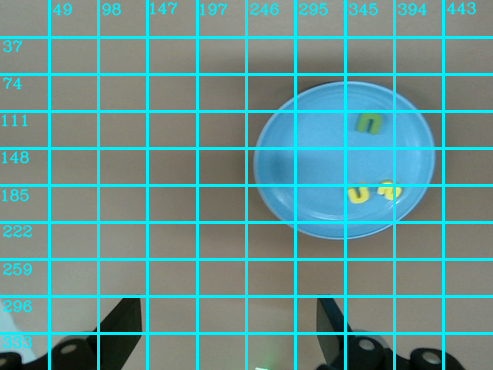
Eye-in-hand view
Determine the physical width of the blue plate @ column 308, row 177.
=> 19.3 centimetres
